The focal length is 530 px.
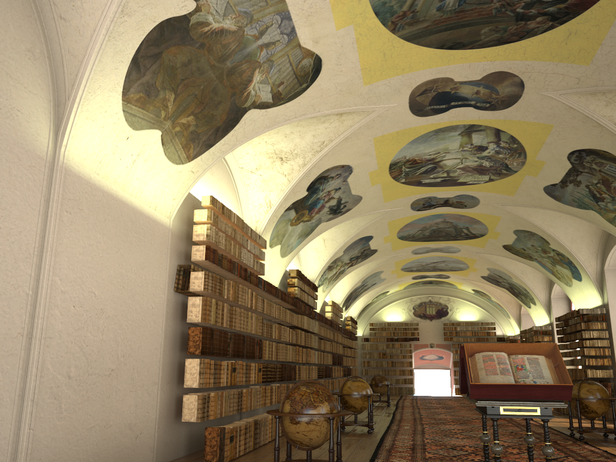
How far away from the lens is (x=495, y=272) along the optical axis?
28.7 meters

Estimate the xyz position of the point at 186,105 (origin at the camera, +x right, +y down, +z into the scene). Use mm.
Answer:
(-1915, -2150, 8428)

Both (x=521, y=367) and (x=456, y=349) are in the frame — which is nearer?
(x=521, y=367)

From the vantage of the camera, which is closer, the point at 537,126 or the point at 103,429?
the point at 103,429

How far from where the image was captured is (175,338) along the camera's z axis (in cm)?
981

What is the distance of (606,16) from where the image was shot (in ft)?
28.6

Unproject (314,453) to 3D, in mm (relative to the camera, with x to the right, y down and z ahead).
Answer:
(135, 4140, 10435)

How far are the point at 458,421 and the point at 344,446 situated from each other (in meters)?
6.81

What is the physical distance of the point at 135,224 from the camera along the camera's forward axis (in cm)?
834

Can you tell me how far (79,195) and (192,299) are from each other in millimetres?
3306

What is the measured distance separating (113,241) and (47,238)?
54.6 inches

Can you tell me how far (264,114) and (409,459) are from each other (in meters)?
6.92

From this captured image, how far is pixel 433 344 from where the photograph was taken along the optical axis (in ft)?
121

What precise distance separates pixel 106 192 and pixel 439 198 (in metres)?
13.5

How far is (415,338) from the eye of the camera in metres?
36.5

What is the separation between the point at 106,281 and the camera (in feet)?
24.5

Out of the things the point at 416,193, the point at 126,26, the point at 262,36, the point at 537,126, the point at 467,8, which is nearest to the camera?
the point at 126,26

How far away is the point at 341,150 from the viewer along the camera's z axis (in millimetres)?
13250

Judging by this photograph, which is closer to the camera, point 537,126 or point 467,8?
point 467,8

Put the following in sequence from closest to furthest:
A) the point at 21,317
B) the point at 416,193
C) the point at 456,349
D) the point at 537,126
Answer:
1. the point at 21,317
2. the point at 537,126
3. the point at 416,193
4. the point at 456,349

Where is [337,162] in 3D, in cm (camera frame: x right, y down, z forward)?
(77, -206, 1381)

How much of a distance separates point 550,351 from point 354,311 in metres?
29.4

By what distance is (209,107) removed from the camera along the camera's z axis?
890 centimetres
